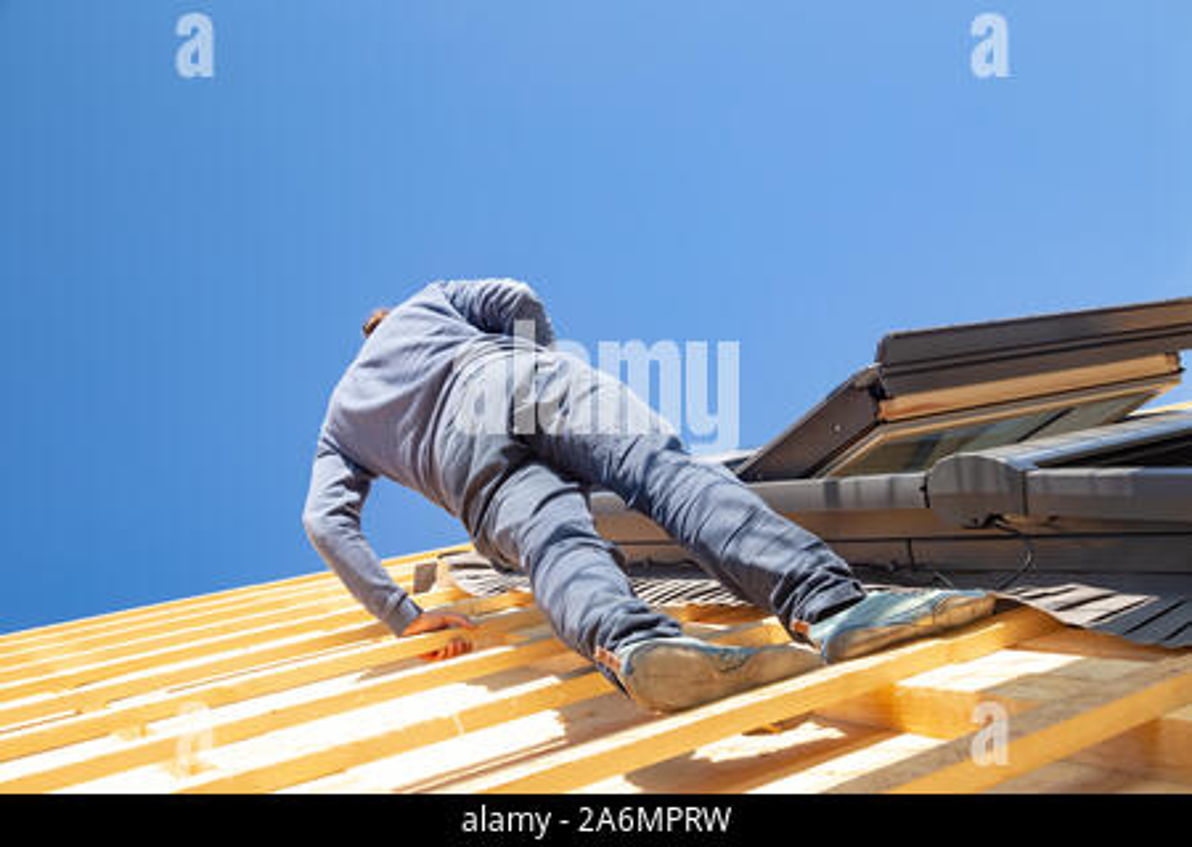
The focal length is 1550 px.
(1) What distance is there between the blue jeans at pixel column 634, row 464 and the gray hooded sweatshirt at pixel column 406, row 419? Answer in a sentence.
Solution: A string stretched from the blue jeans at pixel column 634, row 464 to the gray hooded sweatshirt at pixel column 406, row 419 would measure 52 centimetres.
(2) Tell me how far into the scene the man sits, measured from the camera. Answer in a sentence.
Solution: The camera sees the man at a depth of 254 centimetres.
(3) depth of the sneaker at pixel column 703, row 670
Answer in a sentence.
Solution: The range from the camera to the sneaker at pixel column 703, row 670 is 214 centimetres.
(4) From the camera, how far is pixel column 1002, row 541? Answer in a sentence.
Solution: Pixel column 1002, row 541 has a depth from the camera of 261 centimetres.
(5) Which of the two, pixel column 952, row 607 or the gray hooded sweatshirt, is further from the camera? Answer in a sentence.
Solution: Between pixel column 952, row 607 and the gray hooded sweatshirt, the one lying at greater depth is the gray hooded sweatshirt.
